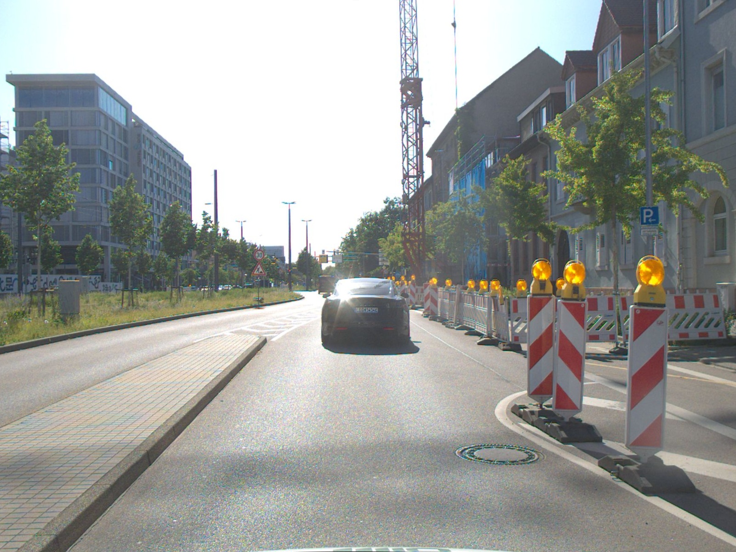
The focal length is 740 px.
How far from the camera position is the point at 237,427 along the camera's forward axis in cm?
734

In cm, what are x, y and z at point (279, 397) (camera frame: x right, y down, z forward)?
(-110, 144, 925)

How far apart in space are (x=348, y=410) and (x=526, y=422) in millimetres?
1975

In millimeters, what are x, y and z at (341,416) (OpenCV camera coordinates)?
(-288, 1441, 7957)

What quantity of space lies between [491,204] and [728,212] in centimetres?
1122

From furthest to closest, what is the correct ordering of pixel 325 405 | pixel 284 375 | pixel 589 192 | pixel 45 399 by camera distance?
1. pixel 589 192
2. pixel 284 375
3. pixel 45 399
4. pixel 325 405

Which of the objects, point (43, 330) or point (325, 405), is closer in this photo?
point (325, 405)

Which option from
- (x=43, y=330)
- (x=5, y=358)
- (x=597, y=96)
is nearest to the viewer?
(x=5, y=358)

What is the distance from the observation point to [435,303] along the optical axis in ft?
88.9

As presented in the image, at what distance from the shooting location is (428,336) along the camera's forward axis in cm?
1853

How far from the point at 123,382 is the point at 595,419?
5930 millimetres

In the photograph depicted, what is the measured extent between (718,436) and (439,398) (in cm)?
320

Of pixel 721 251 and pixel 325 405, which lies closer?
pixel 325 405

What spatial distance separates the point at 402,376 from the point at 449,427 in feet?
12.1

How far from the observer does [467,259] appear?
54104 mm

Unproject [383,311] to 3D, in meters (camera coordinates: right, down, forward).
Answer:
(0.32, 0.71, 15.54)

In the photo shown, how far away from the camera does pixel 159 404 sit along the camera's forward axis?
315 inches

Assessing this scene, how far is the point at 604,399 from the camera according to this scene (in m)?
9.03

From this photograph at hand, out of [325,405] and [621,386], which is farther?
[621,386]

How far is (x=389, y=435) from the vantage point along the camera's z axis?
7.17m

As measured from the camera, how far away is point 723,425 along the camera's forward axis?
7.63 m

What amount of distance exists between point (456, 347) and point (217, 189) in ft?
147

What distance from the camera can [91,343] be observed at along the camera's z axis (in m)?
16.5
